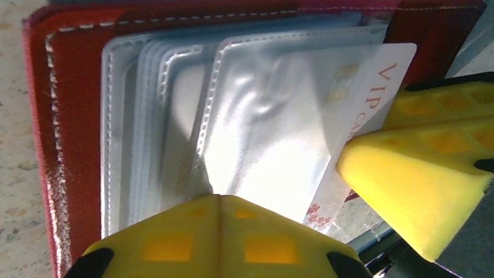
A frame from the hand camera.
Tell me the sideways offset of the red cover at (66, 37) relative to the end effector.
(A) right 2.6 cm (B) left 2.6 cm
B
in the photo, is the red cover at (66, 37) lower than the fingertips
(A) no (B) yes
A
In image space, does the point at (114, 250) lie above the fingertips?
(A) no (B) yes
A
